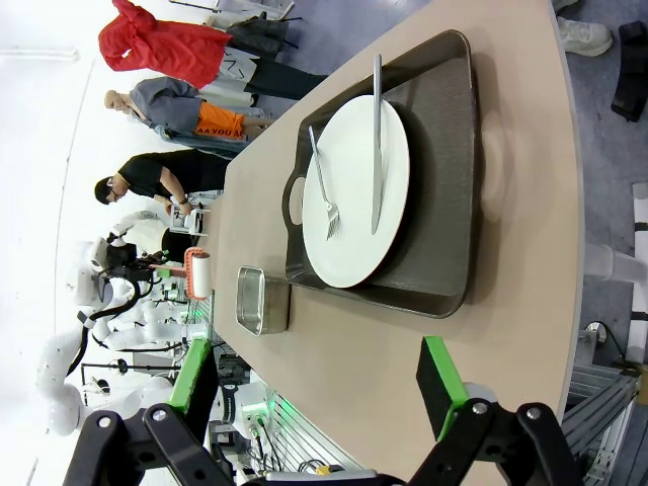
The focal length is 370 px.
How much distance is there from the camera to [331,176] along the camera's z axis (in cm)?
53.6

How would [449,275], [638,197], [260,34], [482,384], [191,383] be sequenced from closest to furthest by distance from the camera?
[191,383] → [482,384] → [449,275] → [638,197] → [260,34]

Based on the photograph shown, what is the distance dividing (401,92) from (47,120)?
5.225 m

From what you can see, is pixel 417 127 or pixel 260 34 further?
pixel 260 34

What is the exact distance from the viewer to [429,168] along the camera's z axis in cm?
37.7

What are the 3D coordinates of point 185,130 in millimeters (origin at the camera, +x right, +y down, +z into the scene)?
(-1273, -1083, 3067)

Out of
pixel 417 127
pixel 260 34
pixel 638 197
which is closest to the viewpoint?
pixel 417 127

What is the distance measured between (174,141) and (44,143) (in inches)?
90.51

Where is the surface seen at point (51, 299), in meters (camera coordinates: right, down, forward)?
(-3.510, 0.641, 3.744)

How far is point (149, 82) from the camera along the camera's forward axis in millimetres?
2665

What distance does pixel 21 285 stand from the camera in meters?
3.520

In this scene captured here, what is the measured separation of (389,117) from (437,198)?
12.1cm

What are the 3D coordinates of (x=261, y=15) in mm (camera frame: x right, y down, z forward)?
(-655, -2394, 3207)

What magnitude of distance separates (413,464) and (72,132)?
17.259ft

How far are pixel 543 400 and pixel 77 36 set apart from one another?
5.916 meters

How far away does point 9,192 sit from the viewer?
343.7cm

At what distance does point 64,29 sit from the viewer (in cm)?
355.2

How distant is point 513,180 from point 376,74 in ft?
0.703

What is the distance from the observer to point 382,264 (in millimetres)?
436

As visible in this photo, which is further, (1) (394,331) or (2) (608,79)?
(2) (608,79)

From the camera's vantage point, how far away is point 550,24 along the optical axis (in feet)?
0.795

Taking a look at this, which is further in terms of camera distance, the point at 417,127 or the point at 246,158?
the point at 246,158

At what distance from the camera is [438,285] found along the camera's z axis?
354mm
